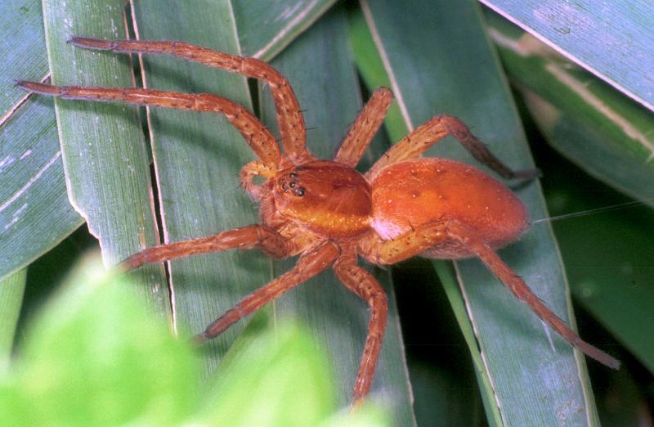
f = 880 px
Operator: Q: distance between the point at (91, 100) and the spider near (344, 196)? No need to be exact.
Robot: 0.02 m.
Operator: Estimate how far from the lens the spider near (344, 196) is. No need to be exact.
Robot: 0.06 m.
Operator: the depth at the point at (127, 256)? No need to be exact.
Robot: 0.05 m.
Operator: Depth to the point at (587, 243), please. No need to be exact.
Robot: 0.06 m.
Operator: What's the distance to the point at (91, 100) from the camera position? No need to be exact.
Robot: 0.05 m.
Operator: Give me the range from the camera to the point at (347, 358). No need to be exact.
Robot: 0.06 m.
